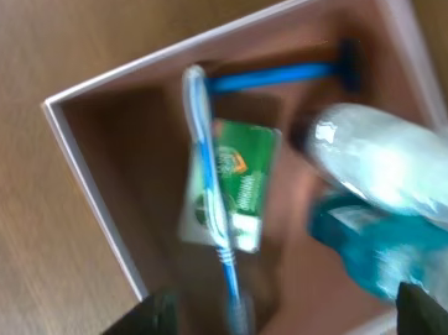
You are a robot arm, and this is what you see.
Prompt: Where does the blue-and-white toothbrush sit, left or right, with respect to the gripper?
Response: left

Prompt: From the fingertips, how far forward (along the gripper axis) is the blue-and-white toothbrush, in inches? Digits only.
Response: 8.0

